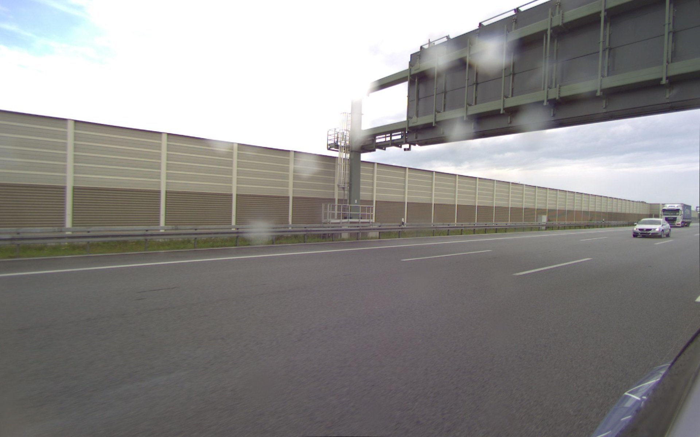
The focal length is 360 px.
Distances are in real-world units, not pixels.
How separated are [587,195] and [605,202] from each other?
11.1 m

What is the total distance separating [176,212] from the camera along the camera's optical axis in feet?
65.3

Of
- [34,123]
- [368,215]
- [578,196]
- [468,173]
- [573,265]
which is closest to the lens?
[573,265]

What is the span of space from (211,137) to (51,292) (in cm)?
1590

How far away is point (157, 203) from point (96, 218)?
2.82 meters

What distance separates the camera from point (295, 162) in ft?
81.9

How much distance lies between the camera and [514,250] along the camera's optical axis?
602 inches

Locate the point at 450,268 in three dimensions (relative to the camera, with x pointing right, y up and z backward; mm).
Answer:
(2876, -1437, -9948)

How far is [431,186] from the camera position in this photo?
114ft

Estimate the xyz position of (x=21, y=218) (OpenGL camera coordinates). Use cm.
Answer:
(-1419, -18, -1585)

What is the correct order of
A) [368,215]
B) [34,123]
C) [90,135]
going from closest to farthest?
[34,123] → [90,135] → [368,215]

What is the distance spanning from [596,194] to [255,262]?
75215 mm

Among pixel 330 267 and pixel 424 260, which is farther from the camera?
pixel 424 260

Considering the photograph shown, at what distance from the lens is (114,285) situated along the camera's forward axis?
7316 mm

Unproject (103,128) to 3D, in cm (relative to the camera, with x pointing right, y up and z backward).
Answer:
(-1190, 405, -1781)

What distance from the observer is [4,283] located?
746 cm

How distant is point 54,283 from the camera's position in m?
7.50

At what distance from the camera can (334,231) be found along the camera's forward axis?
2123 cm

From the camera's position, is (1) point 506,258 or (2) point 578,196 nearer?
(1) point 506,258

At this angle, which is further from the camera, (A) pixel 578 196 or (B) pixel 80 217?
(A) pixel 578 196

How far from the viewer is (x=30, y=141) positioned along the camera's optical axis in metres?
16.1

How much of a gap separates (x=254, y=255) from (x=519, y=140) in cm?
1698

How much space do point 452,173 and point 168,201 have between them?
88.7ft
